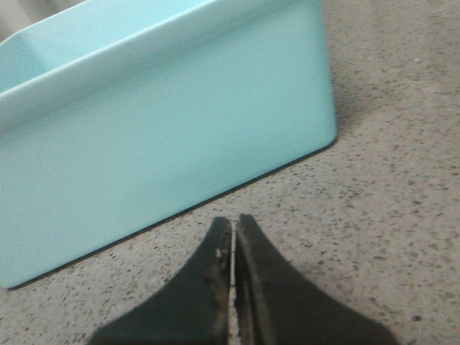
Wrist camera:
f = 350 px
To line the gripper up with the box located at <159, 136> in its own frame, it must move 2 cm up.
The forward distance from the fingertips along the gripper's axis to the box located at <159, 136> is 7 cm.
The side-to-side move that centers the gripper on the box located at <159, 136> is 3 cm left.
